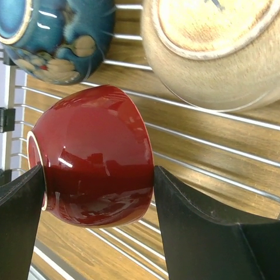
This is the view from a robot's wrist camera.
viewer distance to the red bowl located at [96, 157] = 13.2 centimeters
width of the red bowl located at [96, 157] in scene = 6.8 centimeters
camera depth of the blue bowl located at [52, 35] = 18.2 centimeters
